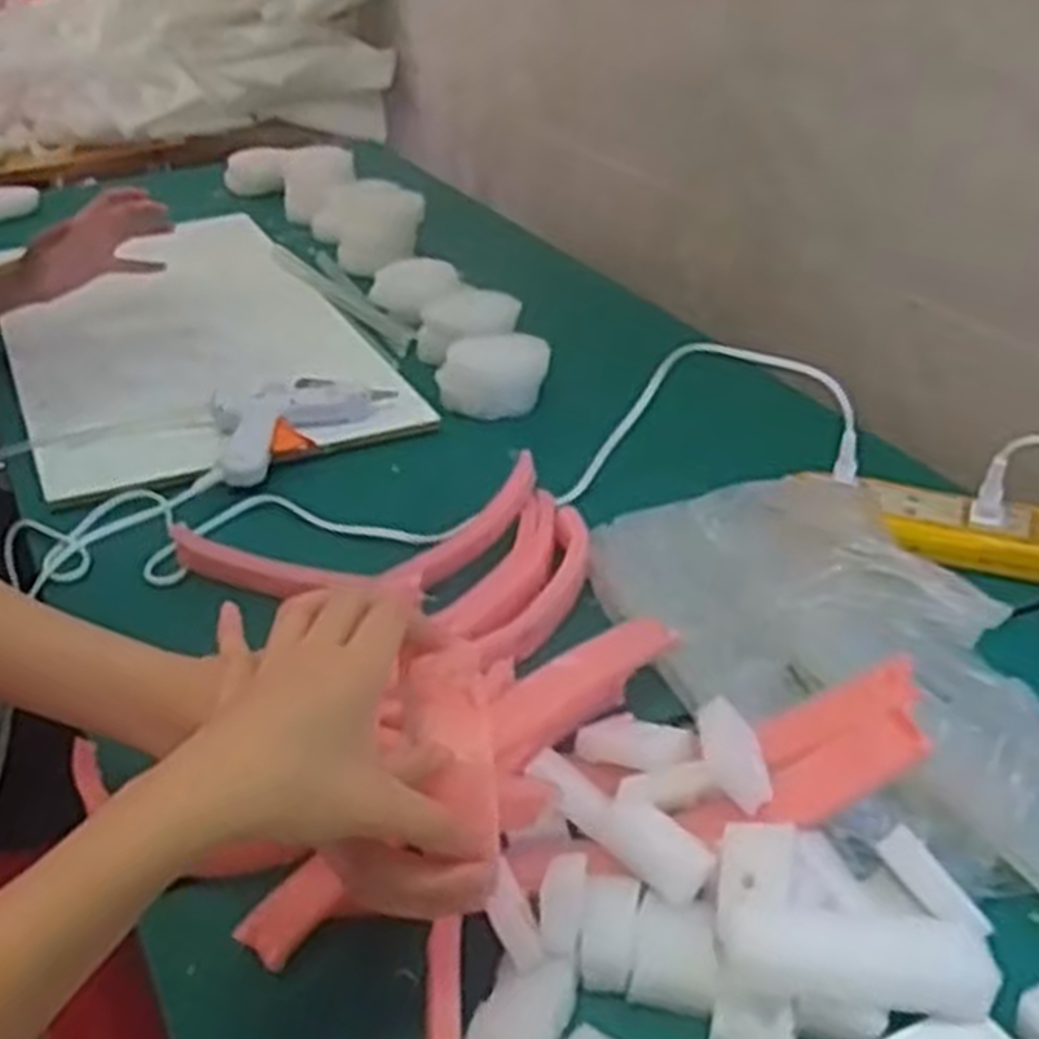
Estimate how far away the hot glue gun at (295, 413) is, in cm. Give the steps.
Opposite edges: (224, 439), (391, 397)
Real size ≈ 12.7 cm
Size in pixels = √((391 − 224)² + (439 − 397)²) = 172 px
Focal length ≈ 1230 px
Distance from the camera = focal length × real size ÷ size in pixels = 1230 × 12.7 ÷ 172 = 90.8 cm
